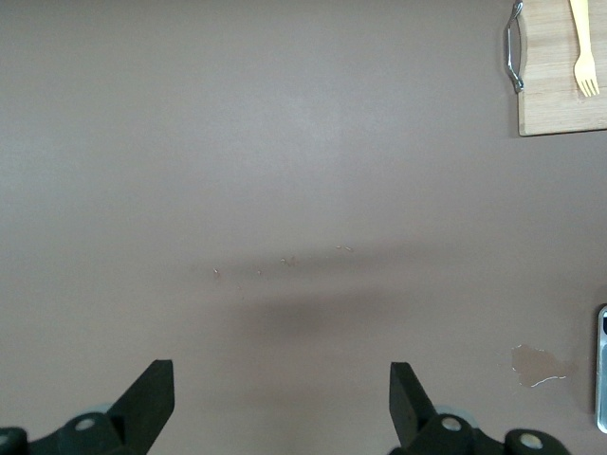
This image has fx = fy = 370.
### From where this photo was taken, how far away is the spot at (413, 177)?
Around 52.8 centimeters.

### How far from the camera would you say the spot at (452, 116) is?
Around 51.6 centimeters.

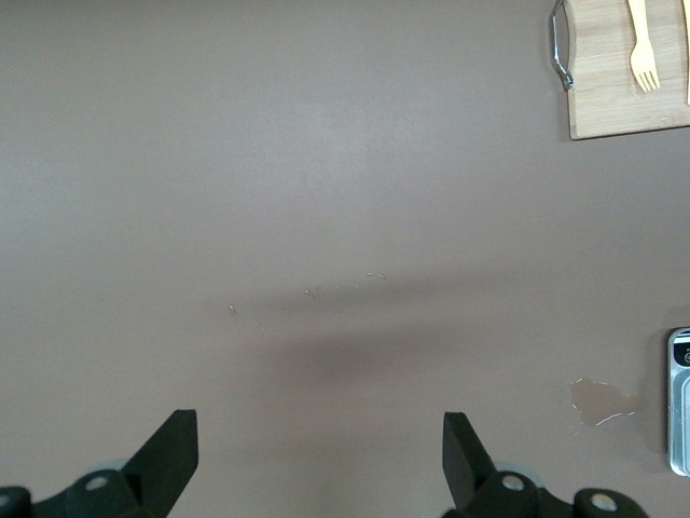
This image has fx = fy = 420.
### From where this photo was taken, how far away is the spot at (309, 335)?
Around 55.6 centimeters.

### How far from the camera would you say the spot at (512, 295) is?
Around 54.3 centimeters.

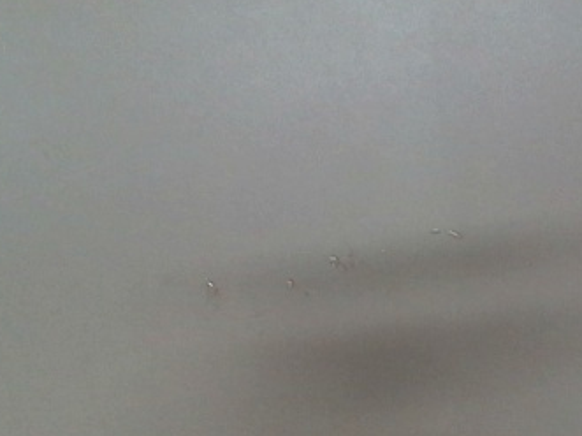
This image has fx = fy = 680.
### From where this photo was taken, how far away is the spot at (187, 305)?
Around 57.9 centimeters.

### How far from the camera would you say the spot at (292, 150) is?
Around 54.4 centimeters.

